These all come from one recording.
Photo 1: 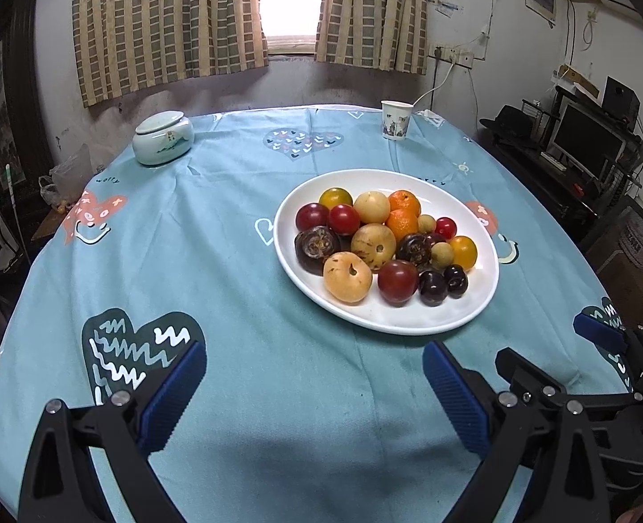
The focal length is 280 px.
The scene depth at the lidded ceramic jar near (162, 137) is 16.6 inches.
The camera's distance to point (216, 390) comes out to 7.6 inches.
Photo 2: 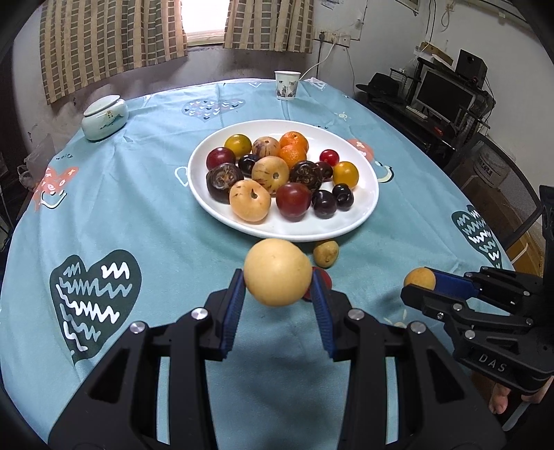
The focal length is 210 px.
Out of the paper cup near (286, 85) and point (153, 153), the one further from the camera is the paper cup near (286, 85).
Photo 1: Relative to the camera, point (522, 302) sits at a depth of 10.3 inches.
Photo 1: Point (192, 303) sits 9.8 inches from the camera.
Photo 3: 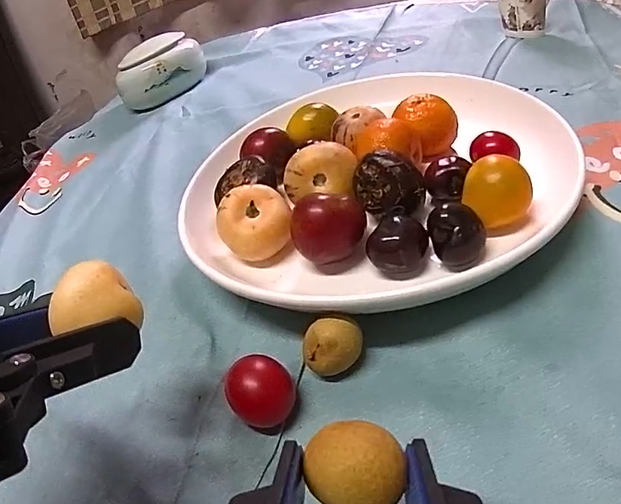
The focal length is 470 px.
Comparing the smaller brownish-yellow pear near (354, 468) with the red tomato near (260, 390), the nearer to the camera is the smaller brownish-yellow pear.
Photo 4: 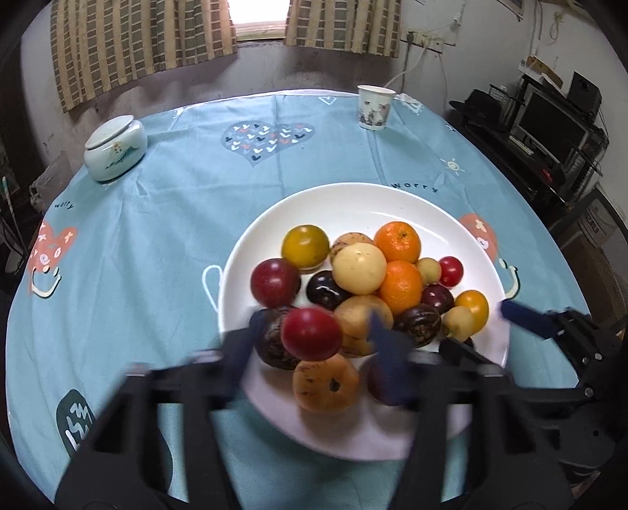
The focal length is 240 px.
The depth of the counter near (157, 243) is 9.1 inches.
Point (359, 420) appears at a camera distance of 5.5 inches.
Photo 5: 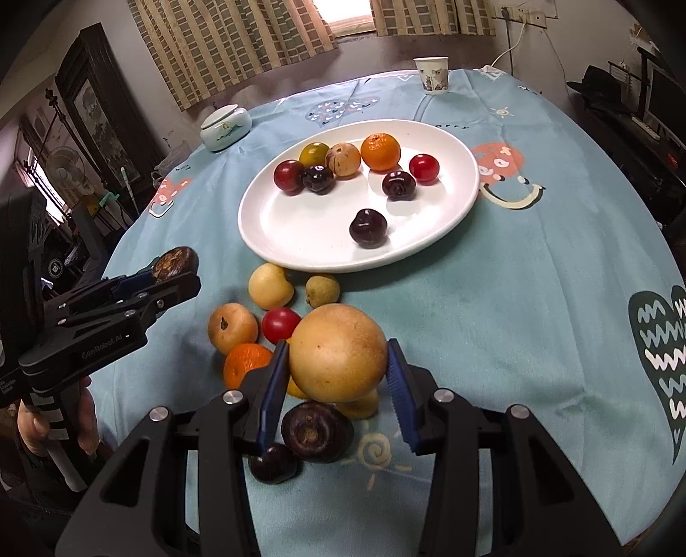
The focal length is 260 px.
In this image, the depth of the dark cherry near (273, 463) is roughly 5.1 inches.
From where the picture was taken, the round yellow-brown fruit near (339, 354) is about 4.0 inches away.
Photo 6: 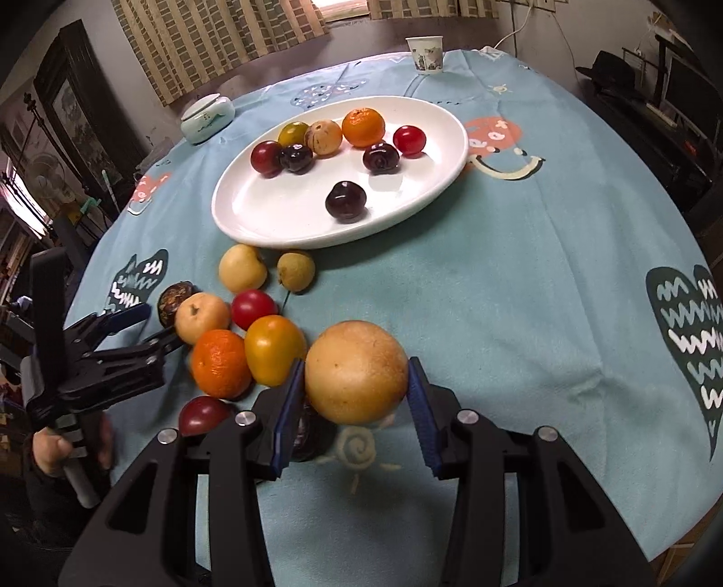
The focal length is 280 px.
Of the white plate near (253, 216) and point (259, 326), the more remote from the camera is the white plate near (253, 216).
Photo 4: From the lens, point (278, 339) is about 5.8 inches away.
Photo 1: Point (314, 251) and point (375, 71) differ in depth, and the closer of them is point (314, 251).
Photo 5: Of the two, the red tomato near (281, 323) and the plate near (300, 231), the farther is the plate.
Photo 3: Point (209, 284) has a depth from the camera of 11.2 inches.
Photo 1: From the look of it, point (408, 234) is 10.5 inches from the camera.
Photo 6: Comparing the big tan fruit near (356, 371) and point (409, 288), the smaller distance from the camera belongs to the big tan fruit near (356, 371).
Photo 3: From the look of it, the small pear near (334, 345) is 7.8 inches from the camera.
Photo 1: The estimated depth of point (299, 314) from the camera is 9.8 inches.
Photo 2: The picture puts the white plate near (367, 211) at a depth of 8.8 inches.
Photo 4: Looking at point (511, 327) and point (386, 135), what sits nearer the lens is point (511, 327).
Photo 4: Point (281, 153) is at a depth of 13.7 inches.
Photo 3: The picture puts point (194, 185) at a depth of 12.6 inches.
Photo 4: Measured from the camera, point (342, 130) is 15.8 inches away.
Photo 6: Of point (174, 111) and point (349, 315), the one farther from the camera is point (174, 111).
